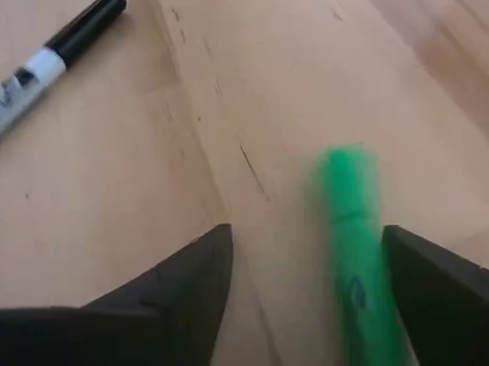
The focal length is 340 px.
Question: Which of the dark-capped marker at <3, 107> or the green marker at <374, 338> would a right-to-left scan of the image pass over second?
Answer: the dark-capped marker

Question: Which edge of the image, right or left, should be trimmed inward to remove the dark-capped marker at <3, 107> while keeping the green marker at <374, 338>?
Answer: left

Question: To shove the black cap at <71, 41> toward the middle of the image, which side of it do you press on, right or left?
Answer: left

Question: When a scanner sweeps this picture from top to bottom, does it reach the green marker at <374, 338> earlier than the dark-capped marker at <3, 107>?
Answer: no

